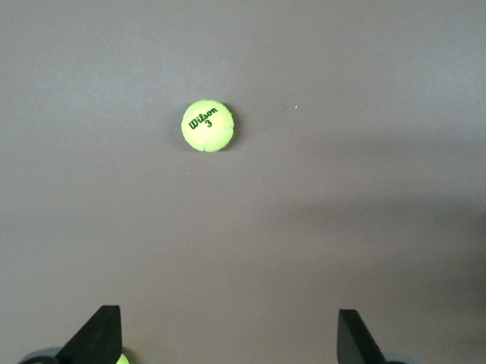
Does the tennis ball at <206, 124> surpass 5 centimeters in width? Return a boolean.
true

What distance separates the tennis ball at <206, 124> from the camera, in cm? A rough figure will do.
46 centimeters

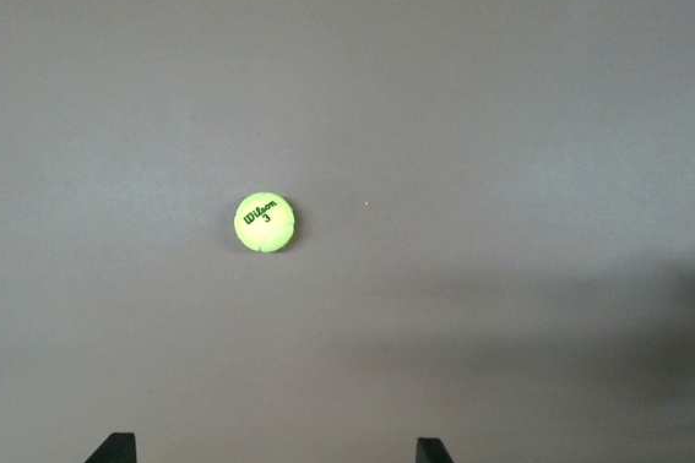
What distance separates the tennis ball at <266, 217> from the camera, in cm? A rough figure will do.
52 centimeters

